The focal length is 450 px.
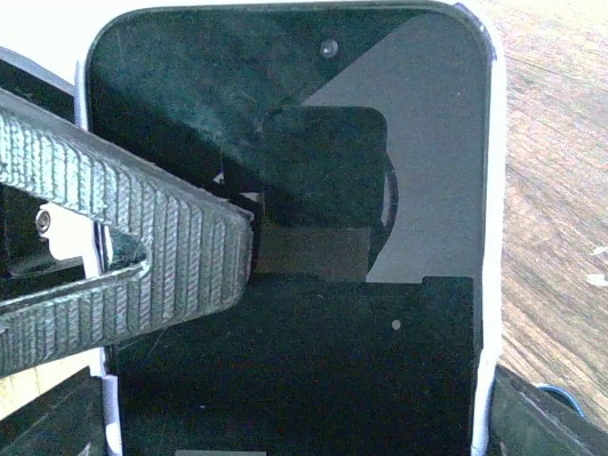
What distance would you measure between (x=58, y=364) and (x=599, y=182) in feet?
1.300

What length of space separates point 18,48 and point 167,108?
68.3 centimetres

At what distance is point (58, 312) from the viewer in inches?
2.55

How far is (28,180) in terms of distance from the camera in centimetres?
6.0

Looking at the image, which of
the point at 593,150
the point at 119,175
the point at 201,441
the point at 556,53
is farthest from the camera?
the point at 556,53

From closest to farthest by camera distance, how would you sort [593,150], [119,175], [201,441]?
[119,175] < [201,441] < [593,150]

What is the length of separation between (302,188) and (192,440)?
2.03 inches

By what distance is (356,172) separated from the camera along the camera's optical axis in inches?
3.11

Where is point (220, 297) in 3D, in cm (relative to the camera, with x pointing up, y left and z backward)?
(-1.1, 1.3, -6.9)

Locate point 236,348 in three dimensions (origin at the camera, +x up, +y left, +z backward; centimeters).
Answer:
(-2.2, 1.3, -8.2)

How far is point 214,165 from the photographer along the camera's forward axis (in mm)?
80

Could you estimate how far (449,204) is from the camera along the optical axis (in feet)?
0.260

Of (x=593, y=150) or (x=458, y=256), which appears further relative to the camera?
(x=593, y=150)

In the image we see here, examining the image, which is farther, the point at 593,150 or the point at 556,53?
the point at 556,53

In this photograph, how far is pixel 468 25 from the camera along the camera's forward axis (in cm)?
7.7

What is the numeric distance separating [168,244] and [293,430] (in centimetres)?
4.2

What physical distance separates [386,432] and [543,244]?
21.8cm

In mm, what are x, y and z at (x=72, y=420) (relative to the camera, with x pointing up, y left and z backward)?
(-32, 39, -72)

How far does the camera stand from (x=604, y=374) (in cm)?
21.8

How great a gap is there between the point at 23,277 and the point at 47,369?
0.293m

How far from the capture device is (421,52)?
7.7 cm

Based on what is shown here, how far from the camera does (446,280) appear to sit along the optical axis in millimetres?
80

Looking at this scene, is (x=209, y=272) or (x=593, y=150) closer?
(x=209, y=272)
